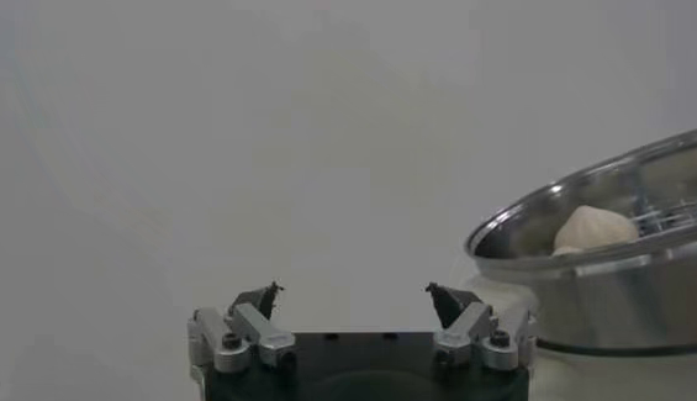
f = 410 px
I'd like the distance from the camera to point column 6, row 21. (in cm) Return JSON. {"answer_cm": 55.7}
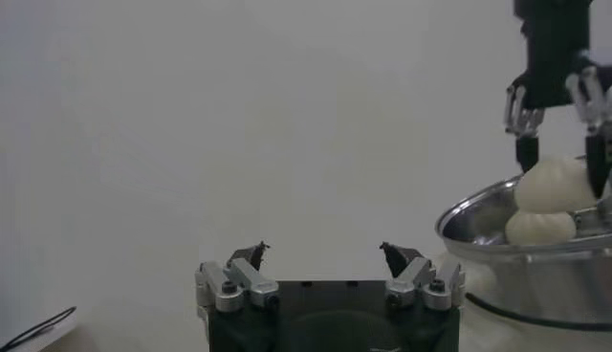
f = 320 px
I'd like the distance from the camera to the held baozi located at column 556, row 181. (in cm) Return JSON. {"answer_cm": 29.6}
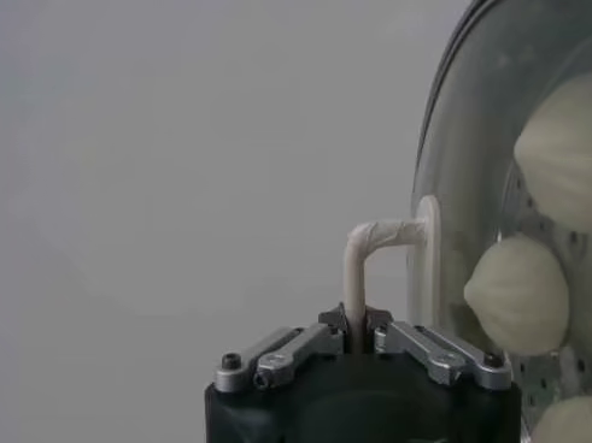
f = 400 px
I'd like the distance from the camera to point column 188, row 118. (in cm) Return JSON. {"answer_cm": 46.8}
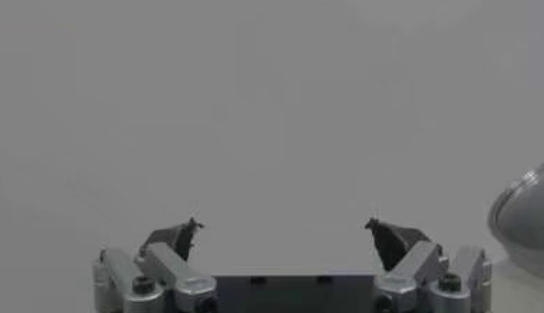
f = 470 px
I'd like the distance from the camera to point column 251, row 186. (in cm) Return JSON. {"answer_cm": 62.8}
